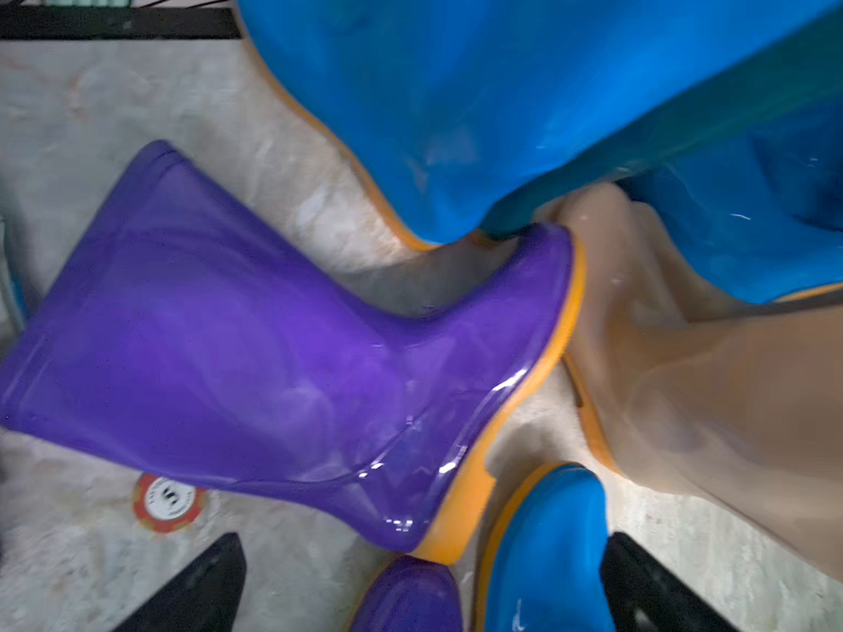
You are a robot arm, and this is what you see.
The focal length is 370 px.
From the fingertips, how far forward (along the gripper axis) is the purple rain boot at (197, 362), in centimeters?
12.1
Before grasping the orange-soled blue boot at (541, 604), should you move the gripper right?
Yes
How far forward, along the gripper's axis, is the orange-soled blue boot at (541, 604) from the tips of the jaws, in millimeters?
82
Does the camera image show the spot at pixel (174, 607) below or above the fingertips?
Below
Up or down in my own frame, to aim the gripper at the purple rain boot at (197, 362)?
down
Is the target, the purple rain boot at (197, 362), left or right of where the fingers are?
left
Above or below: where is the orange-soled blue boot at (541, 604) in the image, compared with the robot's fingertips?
Below
